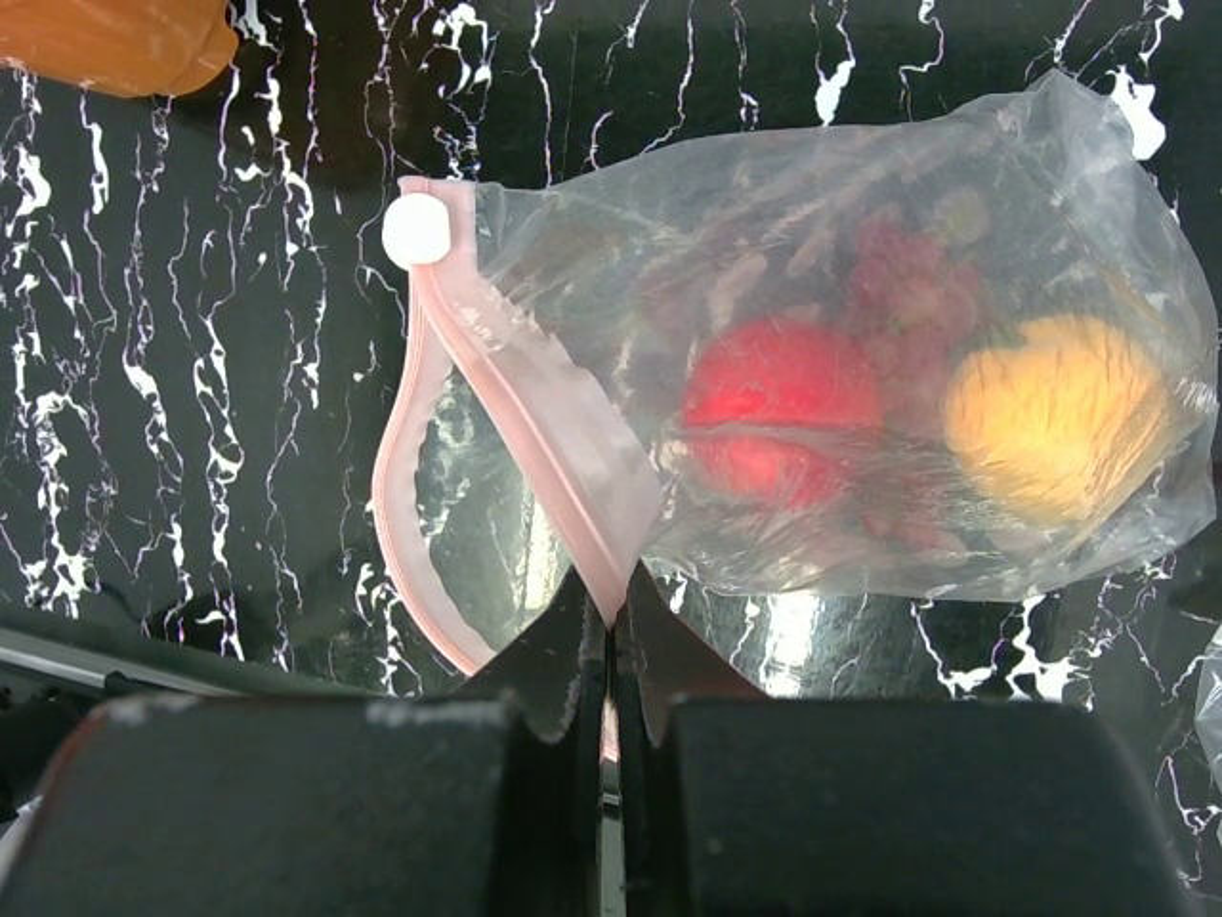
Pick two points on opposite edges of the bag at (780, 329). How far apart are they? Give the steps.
Real size ≈ 22.6 cm
Endpoints: (749, 134), (823, 589)
Size in the image = √((823 - 749)² + (589 - 134)²) = 461 px
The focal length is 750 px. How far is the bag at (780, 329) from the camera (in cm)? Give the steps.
Distance = focal length · real size / size in the image = 750 · 22.6 / 461 = 36.8 cm
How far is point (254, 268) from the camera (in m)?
0.436
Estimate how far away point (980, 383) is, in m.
0.341
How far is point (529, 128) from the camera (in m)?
0.381
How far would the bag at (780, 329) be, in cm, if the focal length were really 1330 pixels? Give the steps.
Distance = focal length · real size / size in the image = 1330 · 22.6 / 461 = 65.2 cm
